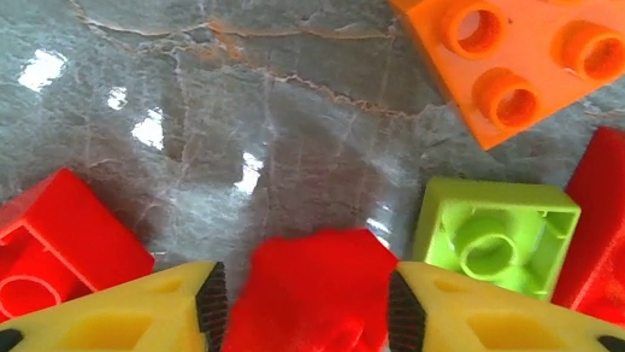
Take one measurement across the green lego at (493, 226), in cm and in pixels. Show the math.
Physical size ≈ 3.3 cm
Edge pixels: (423, 205), (567, 249)
Size in the image = sqrt((567 - 423)^2 + (249 - 205)^2) = 151 px
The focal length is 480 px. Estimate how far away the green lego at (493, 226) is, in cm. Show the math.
Distance from the camera = focal length * physical size / size in the image = 480 * 3.3 / 151 = 10.5 cm
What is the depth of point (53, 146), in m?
0.106
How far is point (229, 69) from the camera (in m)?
0.101
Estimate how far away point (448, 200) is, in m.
0.104
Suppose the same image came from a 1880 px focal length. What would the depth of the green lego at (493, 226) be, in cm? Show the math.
Distance from the camera = focal length * physical size / size in the image = 1880 * 3.3 / 151 = 41.1 cm
